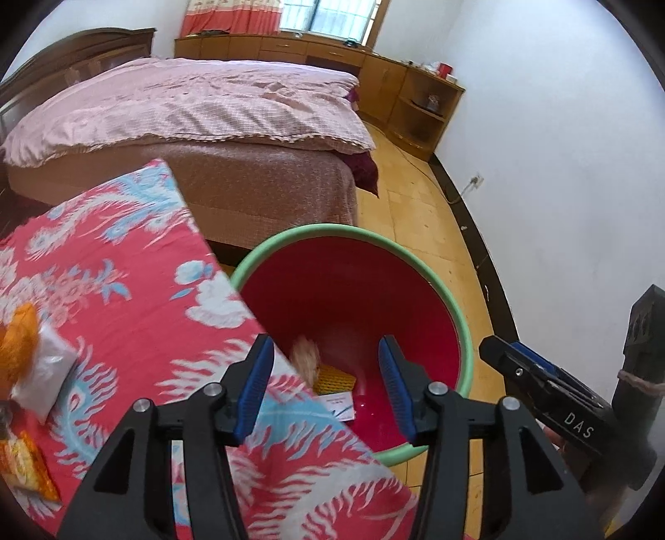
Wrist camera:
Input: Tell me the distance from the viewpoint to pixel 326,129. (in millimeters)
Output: It's roughly 539 mm from the lens.
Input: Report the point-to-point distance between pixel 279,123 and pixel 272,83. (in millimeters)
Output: Looks like 440 mm.
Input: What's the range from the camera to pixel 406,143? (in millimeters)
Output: The camera is 2054 mm from pixel 406,143.
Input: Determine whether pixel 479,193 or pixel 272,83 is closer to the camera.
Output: It's pixel 272,83.
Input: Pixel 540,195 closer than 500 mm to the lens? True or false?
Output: False
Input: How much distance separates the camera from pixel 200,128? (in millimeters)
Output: Roughly 519 mm from the viewpoint.
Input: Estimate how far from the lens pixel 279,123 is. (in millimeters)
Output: Maybe 539 mm.
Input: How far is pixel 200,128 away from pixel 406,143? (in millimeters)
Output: 2033 mm or so.
